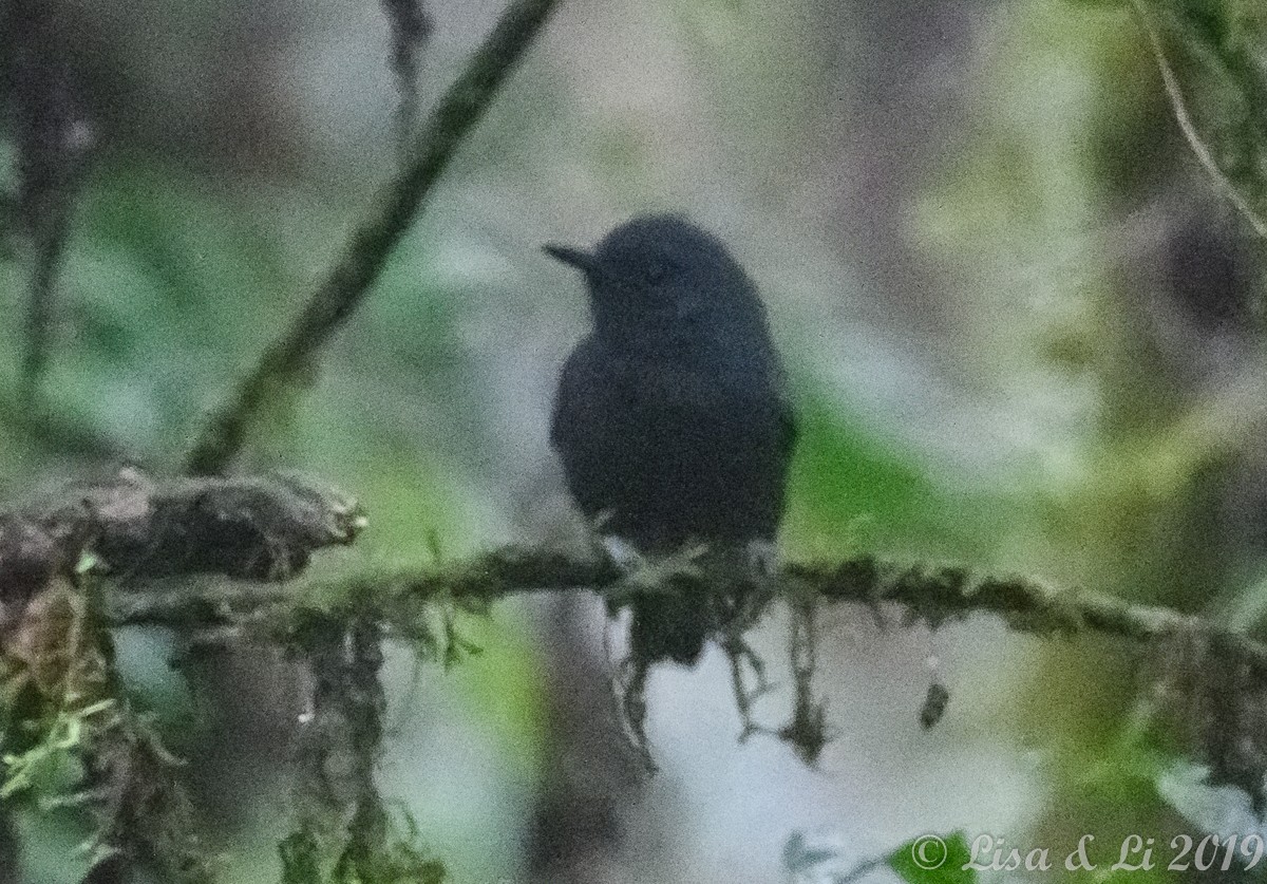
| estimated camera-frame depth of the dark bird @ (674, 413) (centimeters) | 46.3 |
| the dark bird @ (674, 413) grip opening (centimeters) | 5.5 |
